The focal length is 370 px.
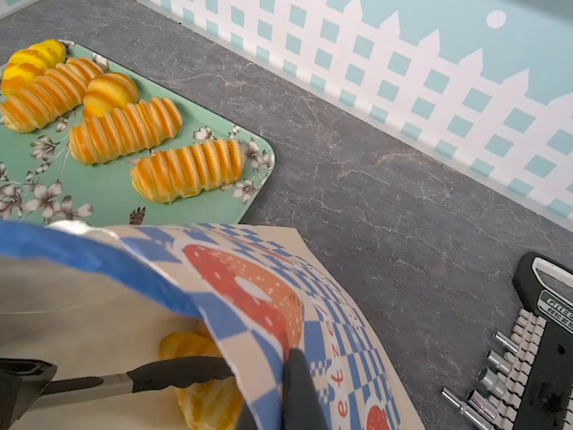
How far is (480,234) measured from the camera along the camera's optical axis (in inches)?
20.34

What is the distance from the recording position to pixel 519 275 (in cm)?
48.0

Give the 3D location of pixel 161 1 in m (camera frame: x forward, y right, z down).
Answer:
(0.714, -0.256, -0.411)

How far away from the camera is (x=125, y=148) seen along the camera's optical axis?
1.610 ft

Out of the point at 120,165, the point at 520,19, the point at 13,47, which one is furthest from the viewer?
the point at 13,47

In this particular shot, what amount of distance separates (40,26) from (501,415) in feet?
2.820

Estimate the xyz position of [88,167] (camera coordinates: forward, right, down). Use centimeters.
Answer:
(49.2, -26.6, -6.2)

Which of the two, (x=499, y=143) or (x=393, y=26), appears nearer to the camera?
(x=393, y=26)

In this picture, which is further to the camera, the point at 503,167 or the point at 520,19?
the point at 503,167

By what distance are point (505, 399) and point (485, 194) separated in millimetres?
259

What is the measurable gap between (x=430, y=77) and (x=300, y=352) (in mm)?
528

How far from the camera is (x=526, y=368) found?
42.4cm

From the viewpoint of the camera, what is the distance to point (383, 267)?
47.8 centimetres

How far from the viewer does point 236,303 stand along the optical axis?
9.1 cm

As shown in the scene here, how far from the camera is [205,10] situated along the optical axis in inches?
26.44

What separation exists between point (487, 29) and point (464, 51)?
0.037m

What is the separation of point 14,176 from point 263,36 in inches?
17.08

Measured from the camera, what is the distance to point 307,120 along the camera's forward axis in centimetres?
58.3

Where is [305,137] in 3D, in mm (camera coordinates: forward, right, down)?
(565, 28, -115)

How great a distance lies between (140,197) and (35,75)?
25.6 cm

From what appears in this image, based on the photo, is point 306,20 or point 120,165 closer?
point 120,165

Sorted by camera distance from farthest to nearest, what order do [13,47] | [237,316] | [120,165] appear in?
[13,47]
[120,165]
[237,316]

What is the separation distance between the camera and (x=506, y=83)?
1.577 ft
